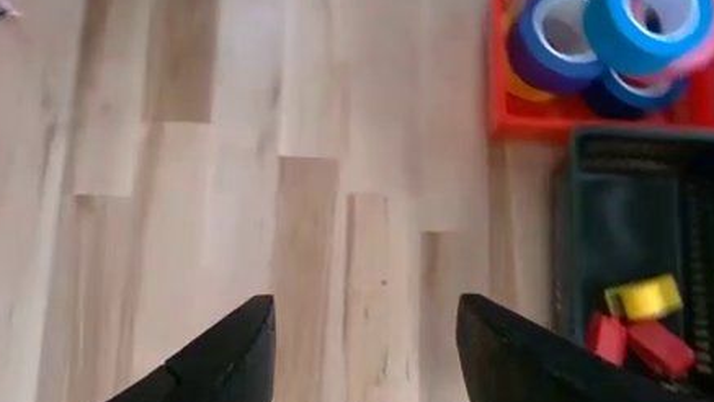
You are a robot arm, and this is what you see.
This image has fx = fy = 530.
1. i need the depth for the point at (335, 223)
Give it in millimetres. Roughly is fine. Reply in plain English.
About 328 mm.
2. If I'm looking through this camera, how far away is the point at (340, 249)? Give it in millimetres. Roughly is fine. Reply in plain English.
About 325 mm from the camera.
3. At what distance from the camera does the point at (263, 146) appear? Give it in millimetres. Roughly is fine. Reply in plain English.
Maybe 332 mm.
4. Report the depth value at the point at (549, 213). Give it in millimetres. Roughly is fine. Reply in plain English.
I'd say 345 mm.
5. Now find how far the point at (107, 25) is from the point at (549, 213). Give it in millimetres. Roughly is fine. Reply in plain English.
My estimate is 311 mm.
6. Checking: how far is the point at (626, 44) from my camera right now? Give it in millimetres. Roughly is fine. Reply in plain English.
Looks like 294 mm.
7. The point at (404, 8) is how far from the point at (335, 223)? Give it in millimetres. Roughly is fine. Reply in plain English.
Close to 155 mm.
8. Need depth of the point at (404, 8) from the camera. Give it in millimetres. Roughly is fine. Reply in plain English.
The camera is 365 mm from the point at (404, 8).
